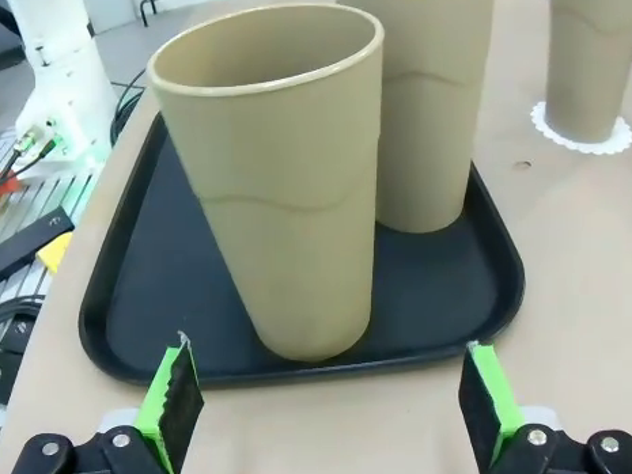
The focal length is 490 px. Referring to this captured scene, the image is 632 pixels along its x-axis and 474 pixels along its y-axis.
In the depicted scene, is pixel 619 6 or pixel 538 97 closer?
pixel 619 6

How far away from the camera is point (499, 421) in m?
0.098

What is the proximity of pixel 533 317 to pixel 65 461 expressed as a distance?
0.242m

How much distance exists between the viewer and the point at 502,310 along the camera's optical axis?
0.249 meters

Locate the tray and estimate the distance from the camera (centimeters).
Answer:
[156,276], 30.8 centimeters

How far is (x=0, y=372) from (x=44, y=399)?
240mm

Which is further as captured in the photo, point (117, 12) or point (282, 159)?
point (117, 12)

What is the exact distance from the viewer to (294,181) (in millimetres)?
162

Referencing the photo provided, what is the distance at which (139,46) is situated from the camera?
3.078m

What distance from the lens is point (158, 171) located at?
39.9 cm

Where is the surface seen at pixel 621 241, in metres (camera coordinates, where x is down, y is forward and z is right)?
(0.004, 0.284, 0.204)

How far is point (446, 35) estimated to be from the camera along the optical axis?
8.23 inches

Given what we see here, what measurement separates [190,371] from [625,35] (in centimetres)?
36.1

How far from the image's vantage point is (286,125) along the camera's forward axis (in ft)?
0.476

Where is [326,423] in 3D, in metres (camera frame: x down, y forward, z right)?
(0.090, 0.226, 0.005)

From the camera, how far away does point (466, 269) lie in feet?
0.911

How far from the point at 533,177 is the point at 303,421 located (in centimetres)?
24.5

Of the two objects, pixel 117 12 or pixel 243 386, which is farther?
pixel 117 12
